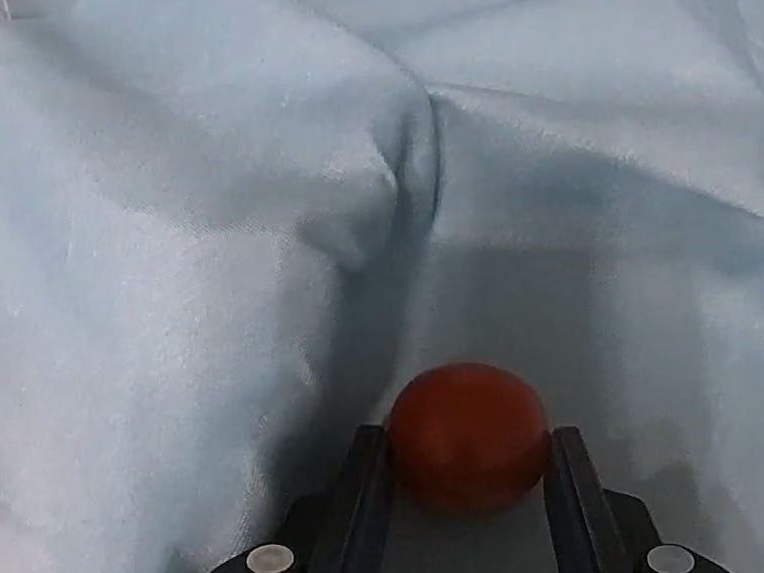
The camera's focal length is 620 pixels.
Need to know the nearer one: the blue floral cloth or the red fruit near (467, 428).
red fruit
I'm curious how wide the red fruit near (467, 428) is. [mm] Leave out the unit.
30
